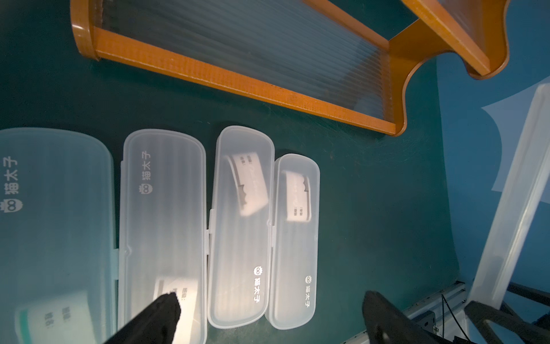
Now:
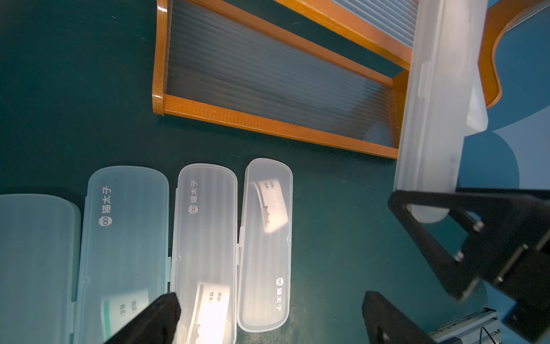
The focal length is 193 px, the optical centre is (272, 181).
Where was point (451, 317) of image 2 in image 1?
[427, 290]
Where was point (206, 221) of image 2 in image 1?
[164, 204]
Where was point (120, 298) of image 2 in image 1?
[46, 305]
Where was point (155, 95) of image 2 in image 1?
[76, 25]
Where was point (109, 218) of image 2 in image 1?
[18, 202]
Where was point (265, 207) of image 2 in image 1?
[241, 186]
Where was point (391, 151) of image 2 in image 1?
[383, 125]
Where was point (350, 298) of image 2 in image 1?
[334, 281]
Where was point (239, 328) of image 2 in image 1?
[210, 325]
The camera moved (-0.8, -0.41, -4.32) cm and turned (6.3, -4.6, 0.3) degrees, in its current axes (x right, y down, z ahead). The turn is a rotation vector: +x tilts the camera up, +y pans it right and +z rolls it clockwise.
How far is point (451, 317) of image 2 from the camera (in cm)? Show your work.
In image 1: (427, 290)
Lens distortion: small, but non-square pixels can throw off triangulation
Depth ≈ 42.6 cm
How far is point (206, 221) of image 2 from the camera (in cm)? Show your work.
In image 1: (164, 204)
Lens distortion: small
With the camera's turn undone = (164, 204) rotated by (-6.3, 4.6, -0.3) degrees = (182, 225)
Disparity in x = 182 − 206 = -24 px
Pixels from centre = 182 − 272 = -90 px
Depth = (focal length × move right − pixels from centre × move ahead) ÷ disparity = (193 × (-0.8) − (-90) × (-4.32)) ÷ (-24) = (-154.4 − 388.8) ÷ (-24) = -543.2 ÷ (-24) = 22.6 cm
